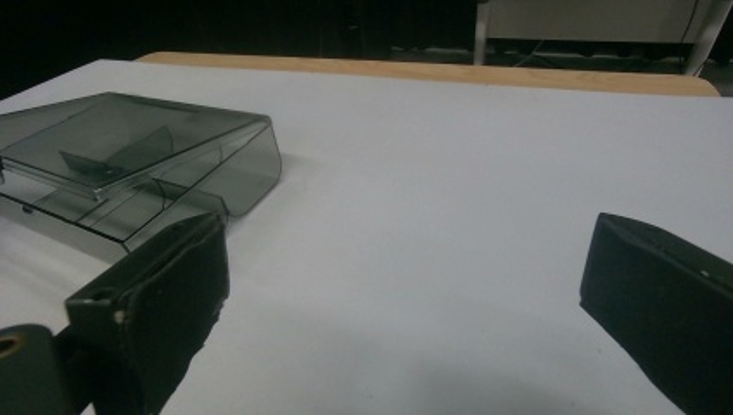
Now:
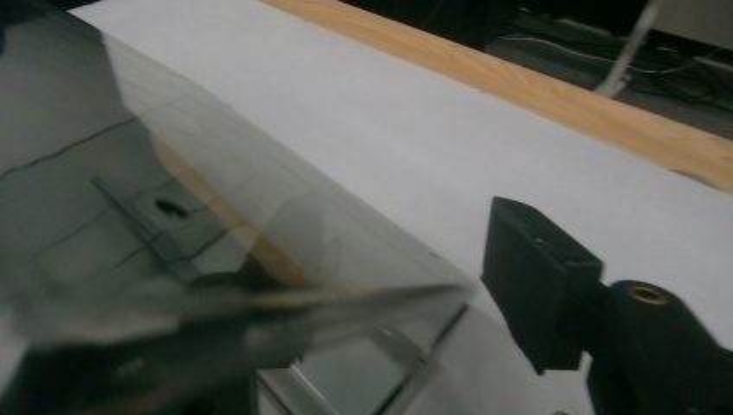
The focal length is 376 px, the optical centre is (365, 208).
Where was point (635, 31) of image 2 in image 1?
[476, 42]
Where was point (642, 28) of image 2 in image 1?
[480, 38]
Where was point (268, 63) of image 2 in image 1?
[167, 92]
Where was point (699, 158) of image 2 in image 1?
[449, 76]
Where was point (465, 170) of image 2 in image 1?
[300, 108]
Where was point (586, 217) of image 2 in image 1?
[369, 109]
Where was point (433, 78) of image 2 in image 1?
[280, 74]
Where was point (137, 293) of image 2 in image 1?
[103, 201]
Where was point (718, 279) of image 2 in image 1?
[435, 115]
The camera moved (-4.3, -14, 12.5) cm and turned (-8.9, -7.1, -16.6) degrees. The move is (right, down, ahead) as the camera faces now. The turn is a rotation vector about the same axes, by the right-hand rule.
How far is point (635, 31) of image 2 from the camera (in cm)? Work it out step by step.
Match in image 1: (476, 42)
Lens distortion: small
Corrected for the turn = (476, 42) rotated by (8.9, 7.1, 16.6) degrees = (599, 8)
Parallax in x = 599 - 635 = -36 px
Pixels from centre = 599 - 365 = 234 px
Depth = (focal length × move right - pixels from centre × move ahead) / parallax = (376 × (-4.3) - 234 × 12.5) / (-36) = (-1616.8 - 2925) / (-36) = -4541.8 / (-36) = 126.2 cm
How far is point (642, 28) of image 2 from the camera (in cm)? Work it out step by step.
Match in image 1: (480, 38)
Lens distortion: small
Corrected for the turn = (480, 38) rotated by (8.9, 7.1, 16.6) degrees = (605, 5)
Parallax in x = 605 - 642 = -37 px
Pixels from centre = 605 - 365 = 240 px
Depth = (focal length × move right - pixels from centre × move ahead) / parallax = (376 × (-4.3) - 240 × 12.5) / (-37) = (-1616.8 - 3000) / (-37) = -4616.8 / (-37) = 124.8 cm
